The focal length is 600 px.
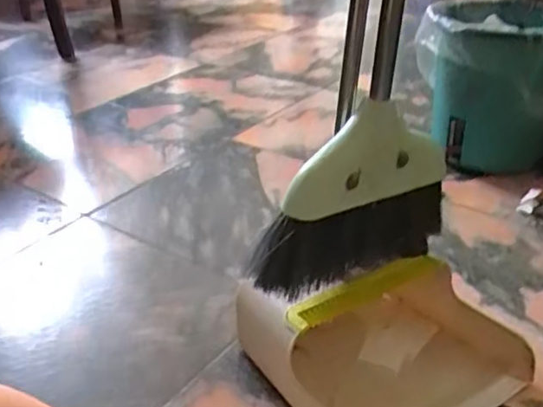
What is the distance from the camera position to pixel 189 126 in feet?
5.46

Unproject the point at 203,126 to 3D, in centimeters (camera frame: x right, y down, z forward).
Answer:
(-19.1, -21.6, 169.0)

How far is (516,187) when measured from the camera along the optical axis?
4.456ft

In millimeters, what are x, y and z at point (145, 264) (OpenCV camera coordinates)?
(-208, 101, 989)

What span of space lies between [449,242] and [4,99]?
159.4 cm

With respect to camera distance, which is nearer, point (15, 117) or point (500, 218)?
point (500, 218)

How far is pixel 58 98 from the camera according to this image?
196.5 cm

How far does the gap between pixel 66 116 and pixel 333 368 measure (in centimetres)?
154.2

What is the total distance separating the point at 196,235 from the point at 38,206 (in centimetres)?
34.1

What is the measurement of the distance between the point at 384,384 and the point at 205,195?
2.159 feet

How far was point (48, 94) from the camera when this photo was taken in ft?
6.44

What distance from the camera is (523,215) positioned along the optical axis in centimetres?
123.3

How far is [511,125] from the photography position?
4.275 feet

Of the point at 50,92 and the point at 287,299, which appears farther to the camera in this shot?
the point at 50,92

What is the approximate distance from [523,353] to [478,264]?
0.28 meters

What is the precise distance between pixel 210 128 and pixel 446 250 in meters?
0.80

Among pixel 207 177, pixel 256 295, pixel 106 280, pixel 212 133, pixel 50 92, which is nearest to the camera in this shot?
pixel 256 295

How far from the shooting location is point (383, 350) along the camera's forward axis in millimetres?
818

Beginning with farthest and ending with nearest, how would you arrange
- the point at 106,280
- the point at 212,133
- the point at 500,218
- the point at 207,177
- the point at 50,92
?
the point at 50,92 > the point at 212,133 > the point at 207,177 > the point at 500,218 > the point at 106,280

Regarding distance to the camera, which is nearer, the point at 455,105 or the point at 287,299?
the point at 287,299

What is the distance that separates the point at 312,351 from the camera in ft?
2.65

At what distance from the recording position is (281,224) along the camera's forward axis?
2.143ft

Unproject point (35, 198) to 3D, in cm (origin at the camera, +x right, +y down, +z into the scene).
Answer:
(-49.3, -1.0, 122.5)
